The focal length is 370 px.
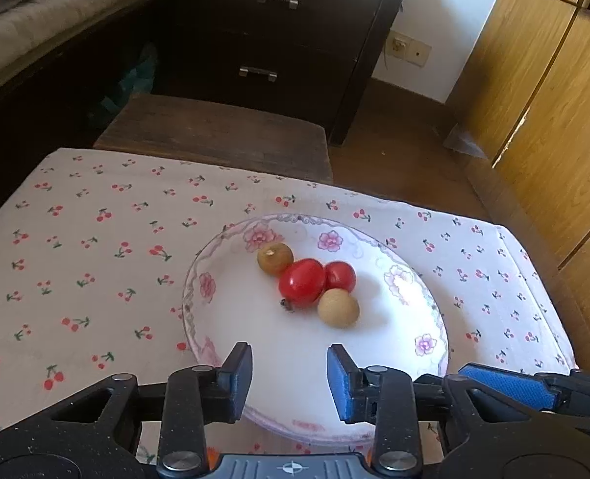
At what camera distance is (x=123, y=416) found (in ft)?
0.232

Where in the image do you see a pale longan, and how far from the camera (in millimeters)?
[338, 307], 253 millimeters

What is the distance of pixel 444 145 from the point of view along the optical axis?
1.301m

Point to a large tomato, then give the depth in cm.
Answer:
[301,281], 25.5 cm

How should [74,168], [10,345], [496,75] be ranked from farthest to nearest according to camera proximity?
[496,75] > [74,168] > [10,345]

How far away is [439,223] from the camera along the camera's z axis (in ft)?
1.343

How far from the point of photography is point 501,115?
3.227 ft

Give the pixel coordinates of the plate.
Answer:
(433, 314)

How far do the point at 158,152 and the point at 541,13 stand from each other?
45.13 inches

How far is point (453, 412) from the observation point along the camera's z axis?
76 millimetres

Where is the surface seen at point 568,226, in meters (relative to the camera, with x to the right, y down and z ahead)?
(0.654, -0.047, 0.701)

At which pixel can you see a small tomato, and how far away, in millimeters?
(339, 275), 270 millimeters

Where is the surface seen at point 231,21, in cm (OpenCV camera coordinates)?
(-14.9, -52.2, 75.4)

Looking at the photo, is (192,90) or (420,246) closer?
(420,246)

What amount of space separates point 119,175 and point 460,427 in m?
0.355

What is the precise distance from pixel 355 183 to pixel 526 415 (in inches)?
34.64

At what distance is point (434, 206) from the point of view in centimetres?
96.7

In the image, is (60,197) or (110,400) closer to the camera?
(110,400)

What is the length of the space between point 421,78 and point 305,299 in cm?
129.5

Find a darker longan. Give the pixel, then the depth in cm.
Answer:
(274, 258), 27.4 cm

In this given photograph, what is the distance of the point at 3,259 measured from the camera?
0.722ft

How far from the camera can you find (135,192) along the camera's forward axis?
1.058 feet
